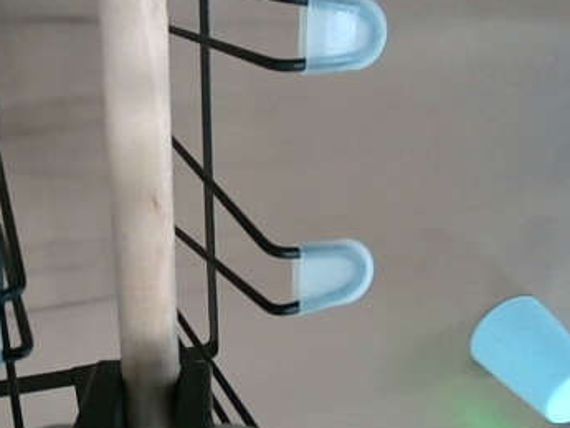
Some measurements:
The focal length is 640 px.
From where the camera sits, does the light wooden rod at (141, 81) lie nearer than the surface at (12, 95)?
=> Yes
